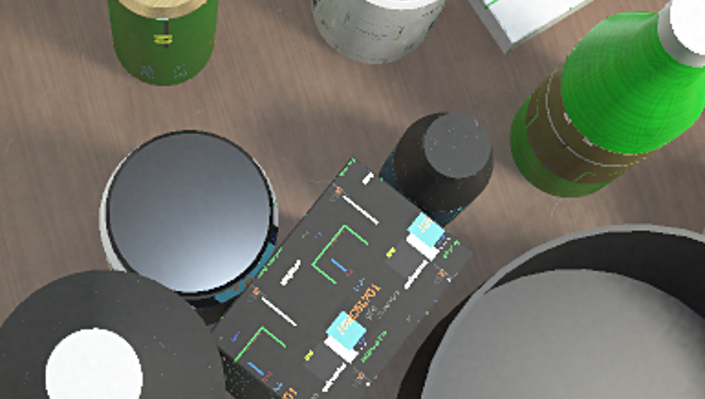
Depth ordering question: the spot at <489, 295> in front of the bottle at <625, 90> relative to the camera? (yes/no)
Answer:
no
Does the spot at <553, 205> lie farther from the camera than the box at <334, 304>? (yes/no)
Answer:
yes
I'd like the distance from the camera to the spot at <702, 304>. (in mm)
Answer:
838
what depth is the spot at <411, 37> at
(in mm)
Answer:
818
Next, the distance between the spot at <702, 304> and the box at <334, 304>. (in mm)
Answer:
250
What is the distance between the camera and the spot at <19, 57>, in mm?
Answer:
844
